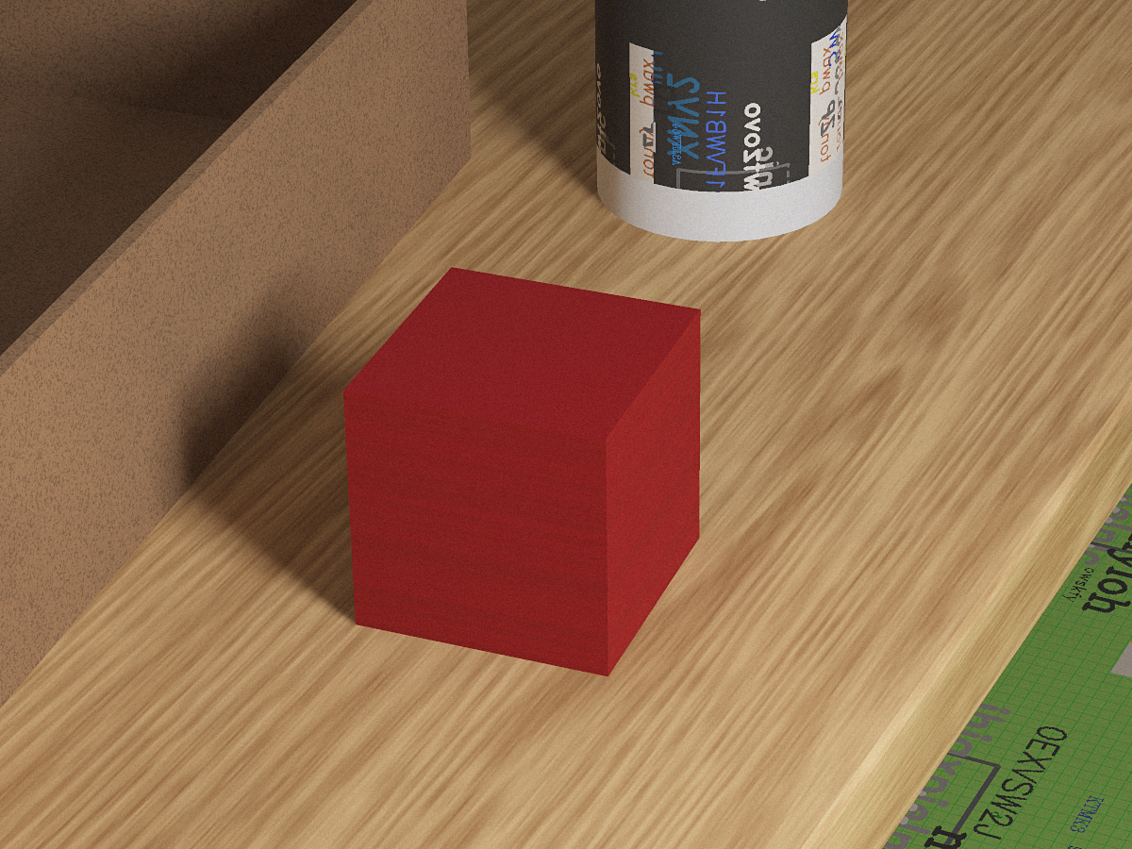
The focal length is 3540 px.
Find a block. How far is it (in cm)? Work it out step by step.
Pixel: (524, 468)
Edge pixels: (489, 651), (551, 284)
Size in pixels = √((551 - 489)² + (651 - 284)²) = 372 px
Physical size ≈ 8.6 cm
Distance = focal length × physical size / size in pixels = 3540 × 8.6 / 372 = 81.8 cm
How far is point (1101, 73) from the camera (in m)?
1.047
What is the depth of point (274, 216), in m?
0.873
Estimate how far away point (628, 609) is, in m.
0.784
